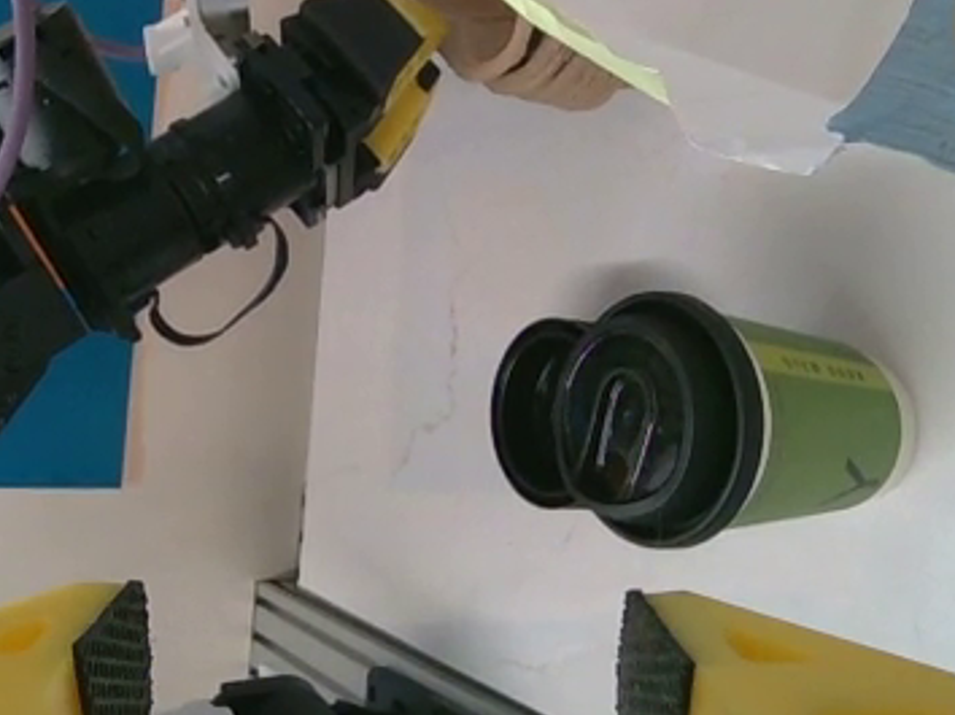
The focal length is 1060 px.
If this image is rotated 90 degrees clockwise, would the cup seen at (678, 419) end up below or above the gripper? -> below
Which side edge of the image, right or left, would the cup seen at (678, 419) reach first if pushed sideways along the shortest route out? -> right
